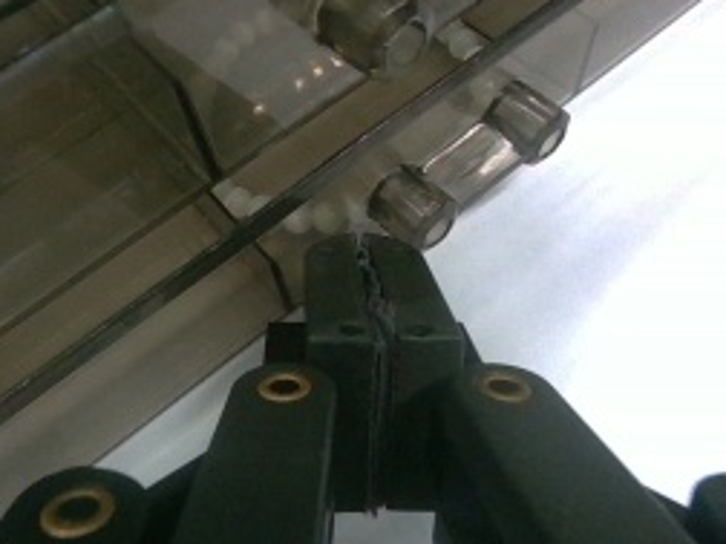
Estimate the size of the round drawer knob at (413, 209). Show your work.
Real size ≈ 1.2 cm
Opposite edges: (380, 180), (442, 236)
Apparent size = √((442 - 380)² + (236 - 180)²) = 84 px
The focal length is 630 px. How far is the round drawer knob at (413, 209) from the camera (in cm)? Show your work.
Depth = focal length × real size / apparent size = 630 × 1.2 / 84 = 9.0 cm
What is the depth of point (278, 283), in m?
0.093
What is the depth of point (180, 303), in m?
0.084
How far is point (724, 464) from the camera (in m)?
0.090
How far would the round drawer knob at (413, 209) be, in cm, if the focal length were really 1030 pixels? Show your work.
Depth = focal length × real size / apparent size = 1030 × 1.2 / 84 = 14.7 cm
